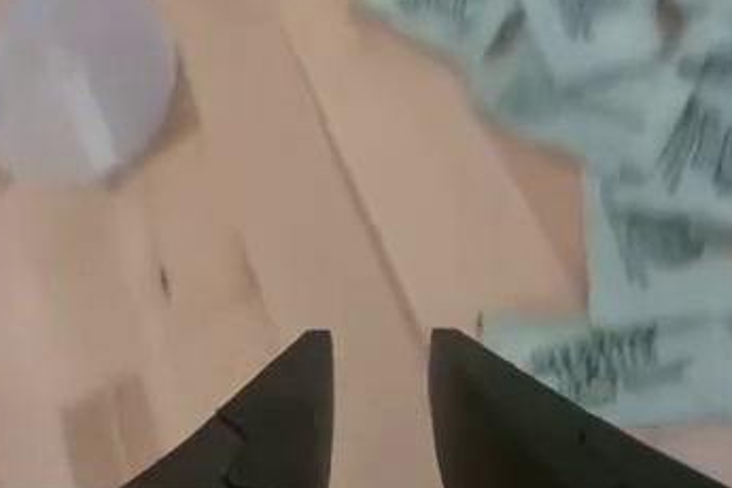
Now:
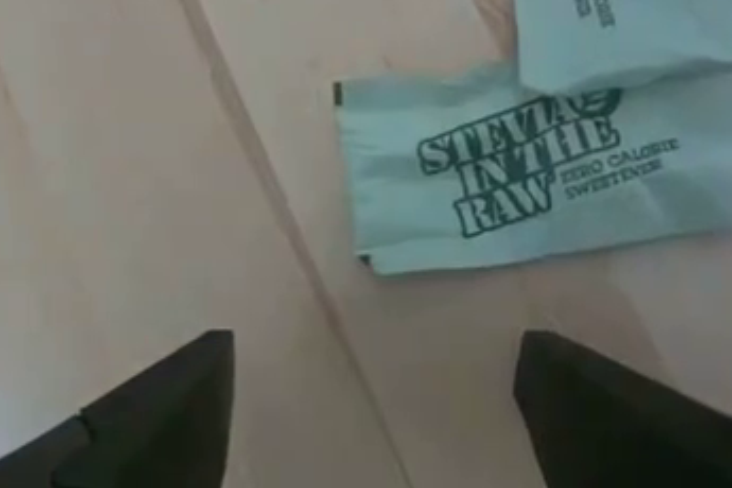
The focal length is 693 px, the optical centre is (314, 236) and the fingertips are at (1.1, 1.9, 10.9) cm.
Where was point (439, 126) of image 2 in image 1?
[545, 343]
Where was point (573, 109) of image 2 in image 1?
[628, 339]
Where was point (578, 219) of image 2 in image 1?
[632, 407]
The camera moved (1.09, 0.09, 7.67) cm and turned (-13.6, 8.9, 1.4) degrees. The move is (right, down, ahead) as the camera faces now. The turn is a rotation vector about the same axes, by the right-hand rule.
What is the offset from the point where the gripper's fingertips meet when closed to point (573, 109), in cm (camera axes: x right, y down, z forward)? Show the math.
Match in image 1: (628, 339)
Lens distortion: small
With the camera's turn undone = (628, 339) rotated by (13.6, -8.9, -1.4) degrees = (504, 166)
Shift in x = 504 - 573 = -69 px
Pixels from centre = 504 - 314 = 190 px
Depth = (focal length * move right - pixels from centre * move ahead) / shift = (693 * 1.09 - 190 * 7.67) / (-69) = (755.37 - 1457.3) / (-69) = -701.93 / (-69) = 10.2 cm
Right of the camera = (x - centre x) * depth / focal length = (573 - 314) * 10.2 / 693 = 3.8 cm
Down from the camera = (y - centre y) * depth / focal length = (109 - 236) * 10.2 / 693 = -1.9 cm
From the fingertips = (right, down, depth) - fingertips = (3.8, -1.9, 10.2) - (1.1, 1.9, 10.9) = (2.7, -3.8, -0.7) cm
Between the fingers? no
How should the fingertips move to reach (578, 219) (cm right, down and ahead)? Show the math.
Match in image 1: (632, 407)
Lens distortion: small
With the camera's turn undone = (632, 407) rotated by (13.6, -8.9, -1.4) degrees = (504, 228)
Shift in x = 504 - 578 = -74 px
Pixels from centre = 504 - 314 = 190 px
Depth = (focal length * move right - pixels from centre * move ahead) / shift = (693 * 1.09 - 190 * 7.67) / (-74) = (755.37 - 1457.3) / (-74) = -701.93 / (-74) = 9.5 cm
Right of the camera = (x - centre x) * depth / focal length = (578 - 314) * 9.5 / 693 = 3.6 cm
Down from the camera = (y - centre y) * depth / focal length = (219 - 236) * 9.5 / 693 = -0.2 cm
From the fingertips = (right, down, depth) - fingertips = (3.6, -0.2, 9.5) - (1.1, 1.9, 10.9) = (2.5, -2.1, -1.4) cm
Between the fingers? no
